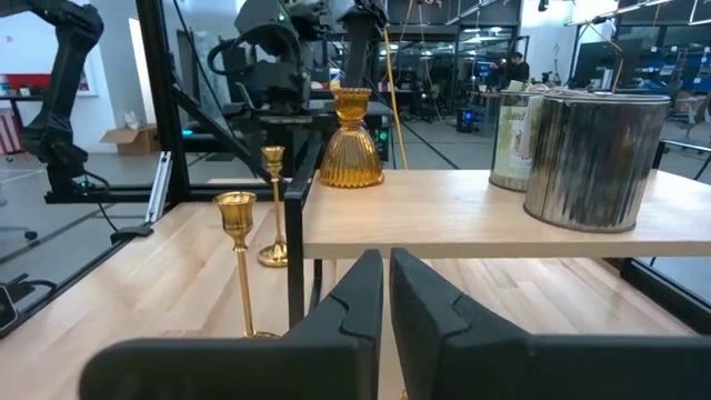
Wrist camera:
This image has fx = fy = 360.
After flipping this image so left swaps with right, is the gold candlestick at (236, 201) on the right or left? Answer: right
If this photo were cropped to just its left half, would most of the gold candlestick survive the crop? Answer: yes
